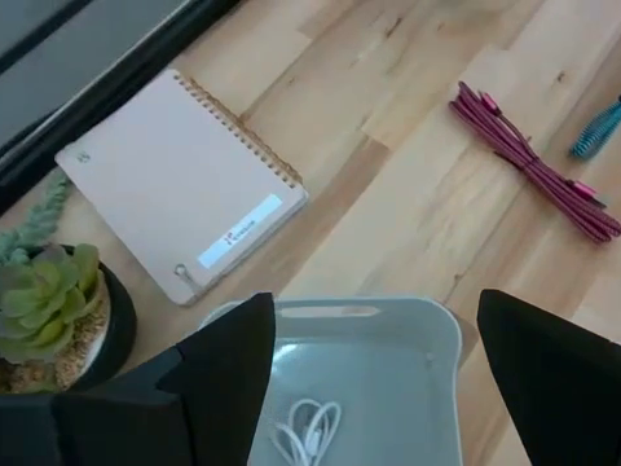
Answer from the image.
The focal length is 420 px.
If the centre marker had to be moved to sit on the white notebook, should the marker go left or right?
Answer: left
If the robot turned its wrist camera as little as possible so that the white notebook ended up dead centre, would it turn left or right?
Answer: left
